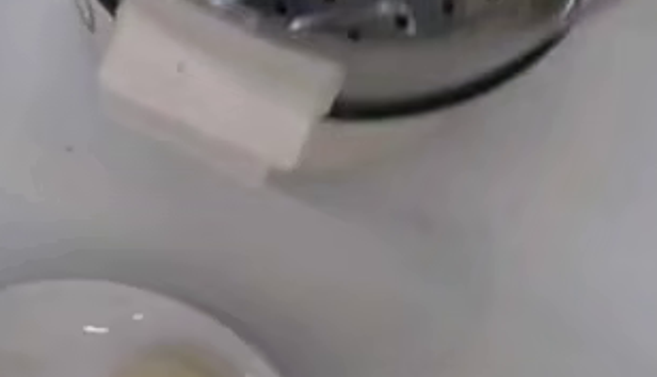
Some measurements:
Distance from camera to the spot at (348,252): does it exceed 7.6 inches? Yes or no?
Yes.

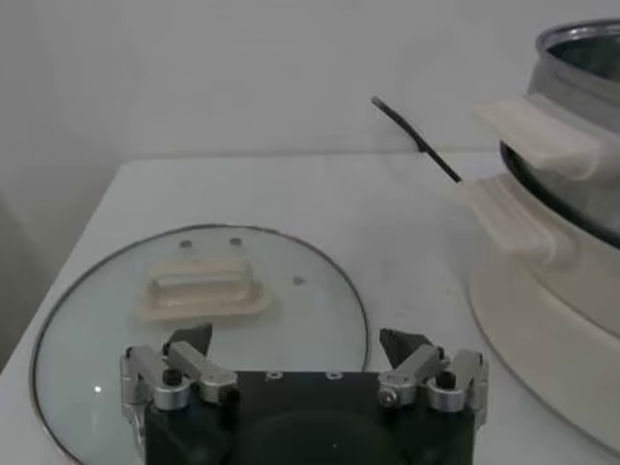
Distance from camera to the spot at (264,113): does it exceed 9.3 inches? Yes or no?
Yes.

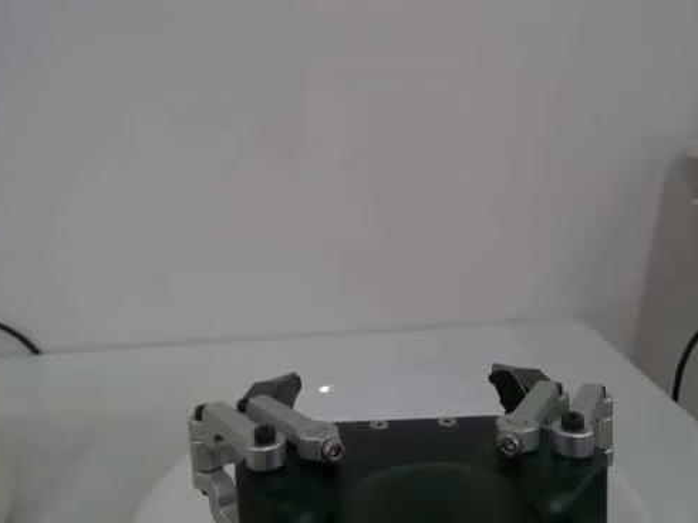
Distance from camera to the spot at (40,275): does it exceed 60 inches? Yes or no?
No.

